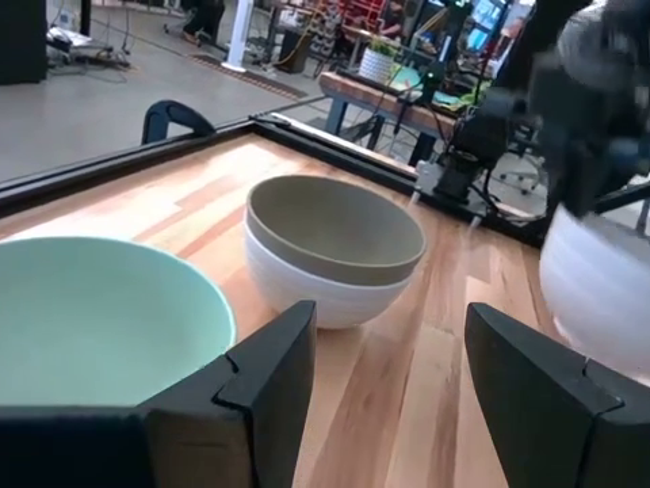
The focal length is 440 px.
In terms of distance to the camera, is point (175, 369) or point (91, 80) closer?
point (175, 369)

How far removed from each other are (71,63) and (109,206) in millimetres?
4170

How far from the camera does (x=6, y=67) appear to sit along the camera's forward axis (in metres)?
3.126

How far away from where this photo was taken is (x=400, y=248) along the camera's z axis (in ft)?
1.304

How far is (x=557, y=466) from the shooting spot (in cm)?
6.6

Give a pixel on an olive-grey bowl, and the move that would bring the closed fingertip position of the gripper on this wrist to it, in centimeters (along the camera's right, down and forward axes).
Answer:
(336, 224), offset (-0.6, -3.9, 32.8)

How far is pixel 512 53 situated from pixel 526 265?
298 millimetres

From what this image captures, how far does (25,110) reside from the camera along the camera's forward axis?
290.0cm

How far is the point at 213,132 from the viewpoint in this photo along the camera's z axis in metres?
0.682

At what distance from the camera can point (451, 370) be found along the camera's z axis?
378 mm

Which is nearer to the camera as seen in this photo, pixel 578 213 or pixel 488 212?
pixel 578 213

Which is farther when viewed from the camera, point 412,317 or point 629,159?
point 412,317

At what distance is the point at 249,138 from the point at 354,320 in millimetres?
513

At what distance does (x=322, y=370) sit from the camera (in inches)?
13.24

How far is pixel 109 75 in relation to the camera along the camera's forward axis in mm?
3976

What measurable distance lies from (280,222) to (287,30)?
4.904m

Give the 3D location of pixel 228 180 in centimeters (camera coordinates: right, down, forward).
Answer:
(-12.5, -8.2, 58.7)

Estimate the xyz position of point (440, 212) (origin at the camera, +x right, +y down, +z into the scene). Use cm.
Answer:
(19.5, -5.3, 72.3)
